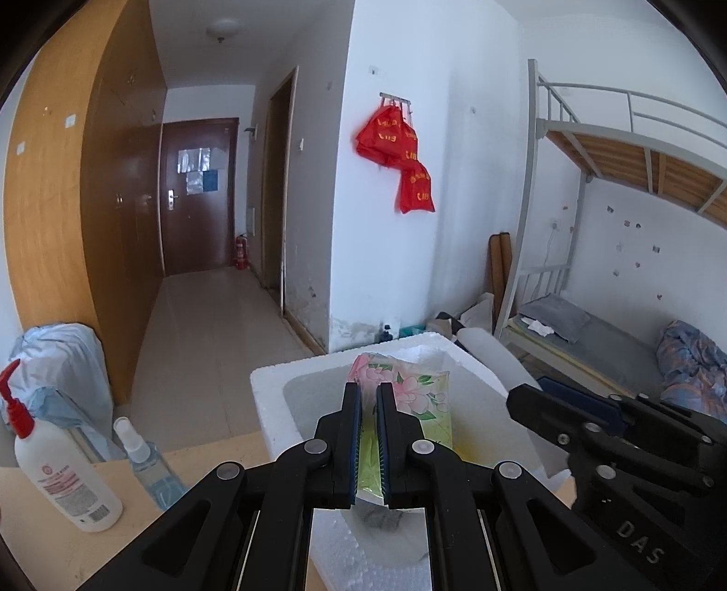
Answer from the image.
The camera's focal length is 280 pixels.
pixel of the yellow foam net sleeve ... No yellow foam net sleeve in view.
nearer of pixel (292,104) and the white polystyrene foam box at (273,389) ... The white polystyrene foam box at (273,389).
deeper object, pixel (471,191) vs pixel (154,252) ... Pixel (154,252).
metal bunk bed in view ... Yes.
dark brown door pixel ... (200,196)
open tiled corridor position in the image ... (213,311)
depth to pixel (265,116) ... 2.35 meters.
